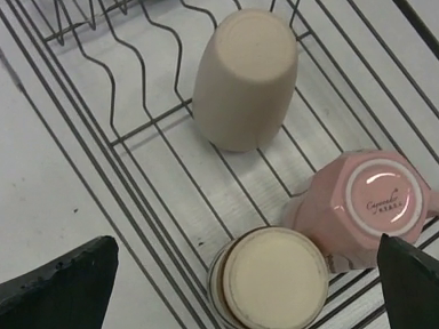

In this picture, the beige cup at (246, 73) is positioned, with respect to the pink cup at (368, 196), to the left.
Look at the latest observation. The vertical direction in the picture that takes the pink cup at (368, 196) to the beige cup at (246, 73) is up.
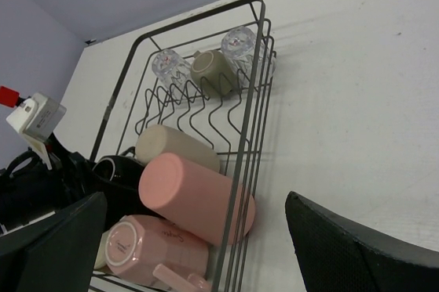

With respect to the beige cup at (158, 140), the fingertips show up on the right side of the frame.
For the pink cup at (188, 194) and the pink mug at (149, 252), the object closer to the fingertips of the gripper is the pink cup.
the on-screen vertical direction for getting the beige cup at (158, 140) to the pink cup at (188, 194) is down
